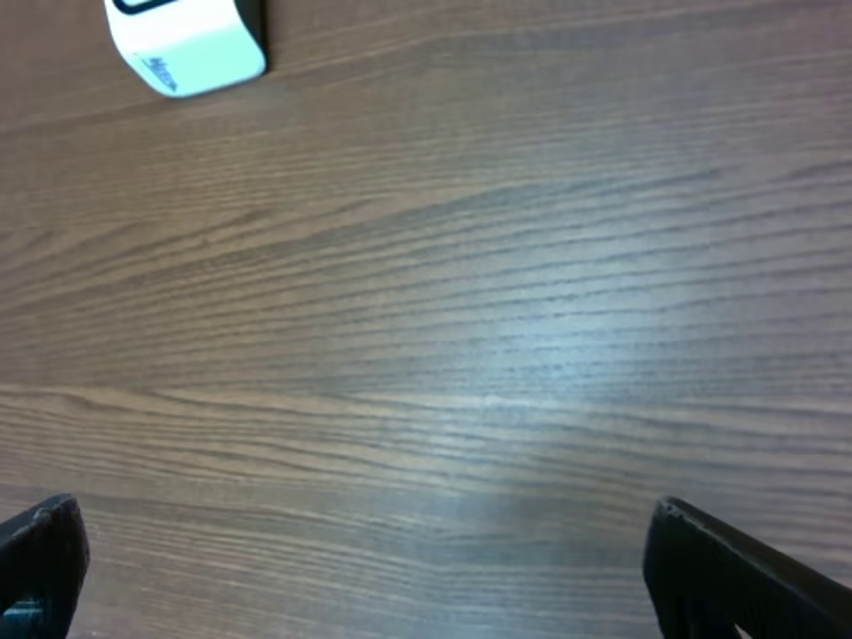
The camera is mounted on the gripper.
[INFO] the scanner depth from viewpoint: 14 in
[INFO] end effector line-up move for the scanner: 4 in left, 3 in up
